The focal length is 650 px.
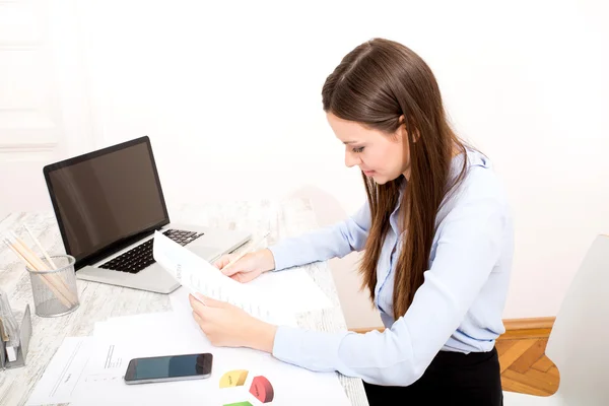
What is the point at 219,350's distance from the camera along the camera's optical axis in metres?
1.03

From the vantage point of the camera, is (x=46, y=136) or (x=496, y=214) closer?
(x=496, y=214)

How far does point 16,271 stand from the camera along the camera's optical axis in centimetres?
137

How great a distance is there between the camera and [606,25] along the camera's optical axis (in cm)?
220

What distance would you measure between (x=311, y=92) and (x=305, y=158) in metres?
0.23

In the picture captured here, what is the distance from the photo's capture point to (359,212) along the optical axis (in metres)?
1.50

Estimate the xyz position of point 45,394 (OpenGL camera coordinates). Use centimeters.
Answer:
(-37, -27, -94)

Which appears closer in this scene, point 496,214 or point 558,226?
point 496,214

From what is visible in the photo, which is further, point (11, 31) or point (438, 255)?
point (11, 31)

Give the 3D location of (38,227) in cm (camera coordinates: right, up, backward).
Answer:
(-67, -6, -165)

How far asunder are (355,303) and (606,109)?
112 centimetres

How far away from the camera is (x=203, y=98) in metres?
2.19

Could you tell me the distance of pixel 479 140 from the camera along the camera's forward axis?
2270mm

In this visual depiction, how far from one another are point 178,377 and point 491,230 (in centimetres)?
54

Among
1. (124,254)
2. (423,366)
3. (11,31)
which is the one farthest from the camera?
(11,31)

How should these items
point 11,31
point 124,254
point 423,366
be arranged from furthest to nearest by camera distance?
1. point 11,31
2. point 124,254
3. point 423,366

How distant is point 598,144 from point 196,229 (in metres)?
1.51

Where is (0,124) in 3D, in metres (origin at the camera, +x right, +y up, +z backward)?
(-1.04, 0.27, -2.22)

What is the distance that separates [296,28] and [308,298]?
1203 mm

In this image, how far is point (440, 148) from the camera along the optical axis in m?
1.14

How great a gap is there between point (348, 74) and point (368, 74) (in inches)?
1.8

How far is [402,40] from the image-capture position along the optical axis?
216 centimetres

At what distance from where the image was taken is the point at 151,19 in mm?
2117
